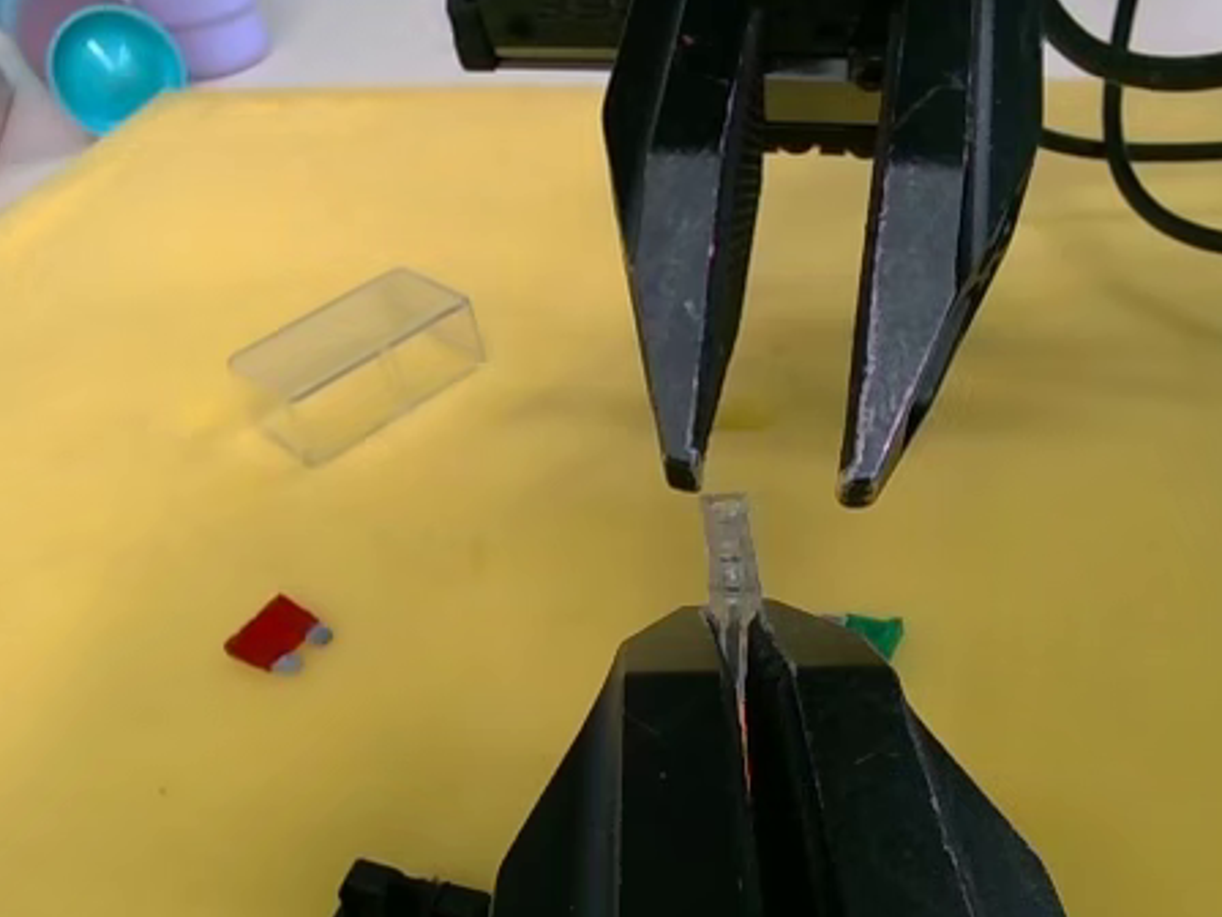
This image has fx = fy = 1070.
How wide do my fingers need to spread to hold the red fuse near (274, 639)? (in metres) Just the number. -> 0.018
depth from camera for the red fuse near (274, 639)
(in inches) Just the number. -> 9.8
